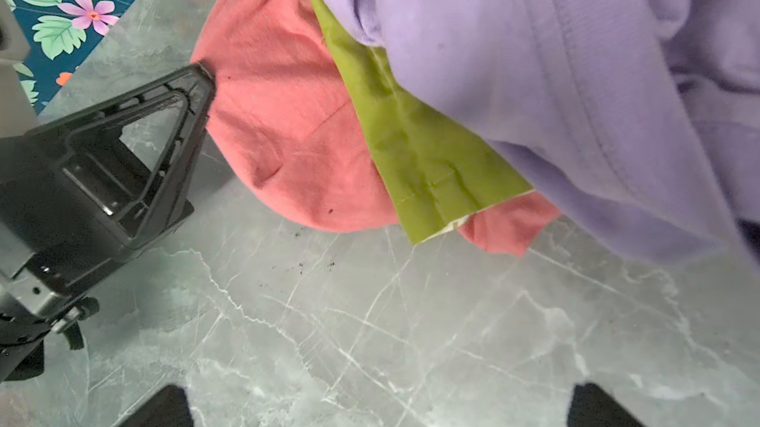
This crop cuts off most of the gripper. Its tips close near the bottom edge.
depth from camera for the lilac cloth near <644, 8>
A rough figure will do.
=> 9 cm or so.
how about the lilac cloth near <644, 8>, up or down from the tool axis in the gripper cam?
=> The answer is up.
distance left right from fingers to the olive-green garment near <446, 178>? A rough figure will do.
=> It's 3 cm to the right.
